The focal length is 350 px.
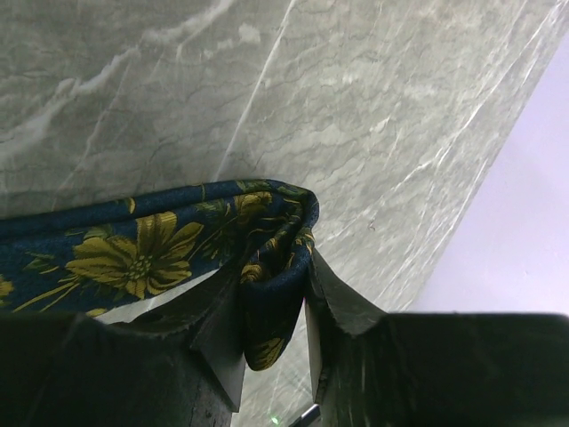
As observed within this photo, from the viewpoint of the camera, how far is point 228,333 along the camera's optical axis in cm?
9.0

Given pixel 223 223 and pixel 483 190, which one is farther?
pixel 483 190

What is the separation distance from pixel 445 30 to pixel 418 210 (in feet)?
0.53

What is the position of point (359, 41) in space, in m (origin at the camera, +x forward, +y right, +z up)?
(0.148, 0.029, 0.072)

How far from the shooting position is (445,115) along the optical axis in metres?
0.25

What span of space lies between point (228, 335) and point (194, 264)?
45mm

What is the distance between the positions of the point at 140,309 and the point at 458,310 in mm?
504

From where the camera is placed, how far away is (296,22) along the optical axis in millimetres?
121

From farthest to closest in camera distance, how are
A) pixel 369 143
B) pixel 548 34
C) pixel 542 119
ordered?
pixel 542 119 > pixel 548 34 > pixel 369 143

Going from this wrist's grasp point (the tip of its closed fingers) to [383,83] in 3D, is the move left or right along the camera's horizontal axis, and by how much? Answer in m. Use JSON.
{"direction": "right", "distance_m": 0.052}

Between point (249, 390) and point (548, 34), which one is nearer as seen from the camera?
point (249, 390)

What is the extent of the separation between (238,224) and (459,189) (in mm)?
319

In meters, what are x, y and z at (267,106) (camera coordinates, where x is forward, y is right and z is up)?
(0.131, -0.009, 0.040)

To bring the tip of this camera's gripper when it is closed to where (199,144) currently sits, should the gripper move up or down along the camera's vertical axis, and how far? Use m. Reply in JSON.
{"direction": "up", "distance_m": 0.041}

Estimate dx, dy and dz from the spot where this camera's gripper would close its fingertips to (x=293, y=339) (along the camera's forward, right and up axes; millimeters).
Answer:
(120, 7, -80)

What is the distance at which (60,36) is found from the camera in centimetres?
7.9

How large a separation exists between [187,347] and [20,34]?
7.5cm

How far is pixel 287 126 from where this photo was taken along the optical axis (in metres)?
0.14

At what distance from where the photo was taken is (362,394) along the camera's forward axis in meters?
0.04

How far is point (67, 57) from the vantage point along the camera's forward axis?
0.08 meters

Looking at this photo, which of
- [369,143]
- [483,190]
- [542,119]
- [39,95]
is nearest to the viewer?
[39,95]

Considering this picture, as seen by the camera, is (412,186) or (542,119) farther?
(542,119)

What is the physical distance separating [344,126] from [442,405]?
155 millimetres

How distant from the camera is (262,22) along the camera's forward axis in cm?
11.2

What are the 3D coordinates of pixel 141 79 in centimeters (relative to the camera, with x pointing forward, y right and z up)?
(9.6, -4.1, 3.6)

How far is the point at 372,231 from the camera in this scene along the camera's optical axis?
0.876ft

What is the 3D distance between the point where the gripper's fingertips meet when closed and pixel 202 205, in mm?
42
